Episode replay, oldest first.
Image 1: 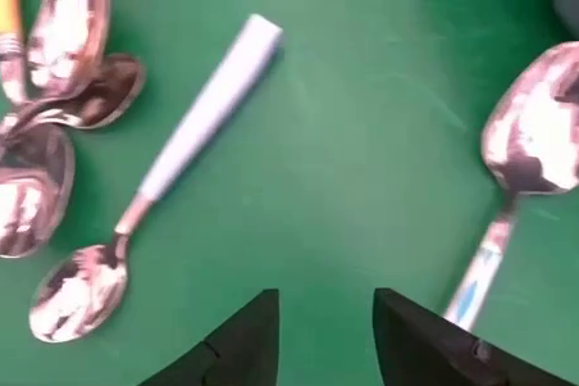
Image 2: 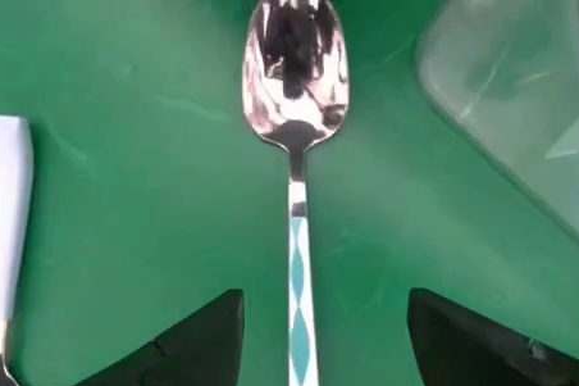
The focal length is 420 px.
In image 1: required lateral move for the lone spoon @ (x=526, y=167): Right
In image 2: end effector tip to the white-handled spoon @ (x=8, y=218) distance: 6 inches
